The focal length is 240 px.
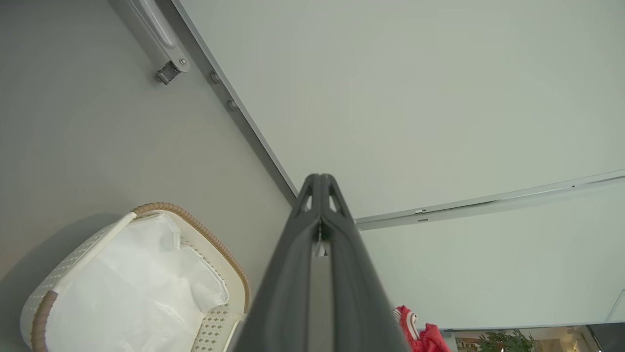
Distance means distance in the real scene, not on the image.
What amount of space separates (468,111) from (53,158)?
0.873m

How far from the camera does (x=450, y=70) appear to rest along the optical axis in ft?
1.855

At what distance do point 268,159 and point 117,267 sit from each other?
0.606 meters

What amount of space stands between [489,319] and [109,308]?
1649 mm

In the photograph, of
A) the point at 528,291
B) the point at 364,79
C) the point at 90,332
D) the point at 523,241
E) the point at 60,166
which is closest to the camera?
the point at 90,332

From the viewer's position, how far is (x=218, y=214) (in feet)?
2.099

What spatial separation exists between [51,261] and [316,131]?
621 millimetres

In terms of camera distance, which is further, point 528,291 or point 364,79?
point 528,291

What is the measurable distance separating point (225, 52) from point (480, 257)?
118.0cm

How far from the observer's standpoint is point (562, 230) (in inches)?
31.15

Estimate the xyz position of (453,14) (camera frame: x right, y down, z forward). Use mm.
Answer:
(302, -331, 499)

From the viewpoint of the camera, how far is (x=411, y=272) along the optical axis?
108.7 cm

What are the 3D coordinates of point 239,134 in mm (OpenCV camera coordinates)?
(-245, -113, 799)

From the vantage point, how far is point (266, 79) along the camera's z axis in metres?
0.660

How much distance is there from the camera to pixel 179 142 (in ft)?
1.914

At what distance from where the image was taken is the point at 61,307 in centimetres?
27.4

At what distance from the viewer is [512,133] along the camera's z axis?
63.1 centimetres

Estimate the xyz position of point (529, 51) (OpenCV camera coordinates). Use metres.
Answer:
(0.487, -0.263, 0.511)

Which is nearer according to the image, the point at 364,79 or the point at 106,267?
the point at 106,267

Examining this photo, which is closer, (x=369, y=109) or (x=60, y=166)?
(x=60, y=166)

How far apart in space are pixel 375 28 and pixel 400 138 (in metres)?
0.305

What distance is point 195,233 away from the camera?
0.414m

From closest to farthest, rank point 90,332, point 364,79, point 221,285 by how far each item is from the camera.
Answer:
1. point 90,332
2. point 221,285
3. point 364,79
